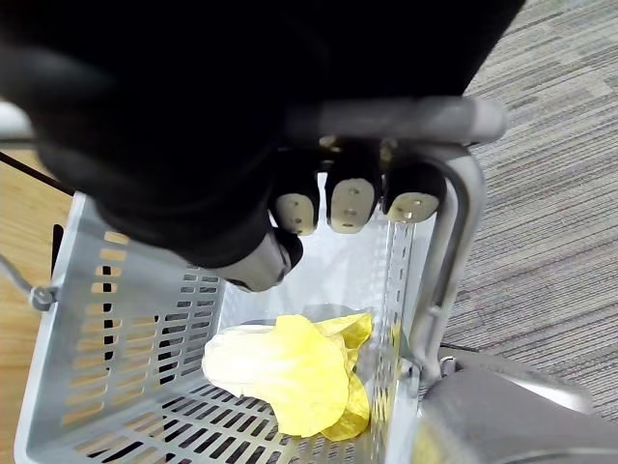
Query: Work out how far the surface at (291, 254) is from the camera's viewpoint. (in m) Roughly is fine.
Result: 0.11 m.
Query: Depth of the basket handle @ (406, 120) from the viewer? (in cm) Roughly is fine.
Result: 6 cm.
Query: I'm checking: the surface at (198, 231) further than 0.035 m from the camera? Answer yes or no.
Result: Yes.
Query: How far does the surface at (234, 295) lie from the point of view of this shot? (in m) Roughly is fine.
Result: 0.39 m.
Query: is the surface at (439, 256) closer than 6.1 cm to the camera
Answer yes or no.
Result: No.
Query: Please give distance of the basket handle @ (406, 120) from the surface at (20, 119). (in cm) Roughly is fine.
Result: 8 cm.
